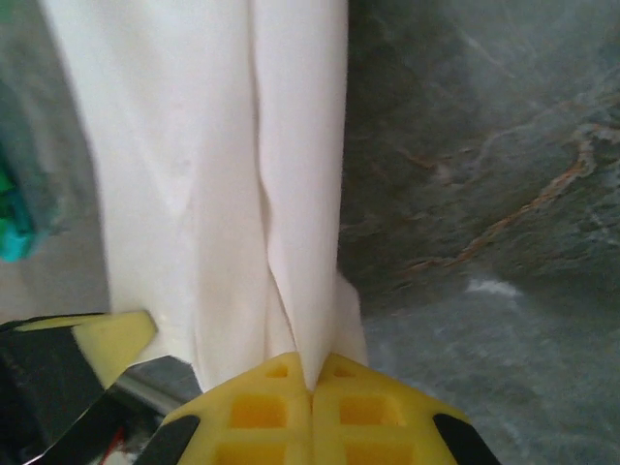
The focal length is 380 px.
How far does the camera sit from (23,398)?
0.583 feet

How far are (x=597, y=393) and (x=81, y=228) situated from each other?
35.6cm

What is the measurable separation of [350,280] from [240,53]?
0.293 ft

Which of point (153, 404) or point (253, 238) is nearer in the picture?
point (253, 238)

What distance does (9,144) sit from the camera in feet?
1.296

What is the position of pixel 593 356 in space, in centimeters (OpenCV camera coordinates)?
(7.1, 3.3, 9.6)

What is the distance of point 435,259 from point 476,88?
50mm

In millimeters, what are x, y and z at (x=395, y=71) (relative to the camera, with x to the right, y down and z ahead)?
(23, -45, 106)

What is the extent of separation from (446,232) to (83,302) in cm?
40.7

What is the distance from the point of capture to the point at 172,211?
0.680 ft

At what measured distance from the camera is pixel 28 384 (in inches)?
6.98

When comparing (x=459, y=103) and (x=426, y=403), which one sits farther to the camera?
(x=459, y=103)

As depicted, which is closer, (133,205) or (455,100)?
(455,100)

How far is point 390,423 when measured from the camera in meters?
0.070

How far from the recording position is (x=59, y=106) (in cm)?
27.3

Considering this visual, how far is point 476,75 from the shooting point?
9.4 centimetres

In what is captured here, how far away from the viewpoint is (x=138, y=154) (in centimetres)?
21.3

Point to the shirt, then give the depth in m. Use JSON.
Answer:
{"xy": [213, 174], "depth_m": 0.169}
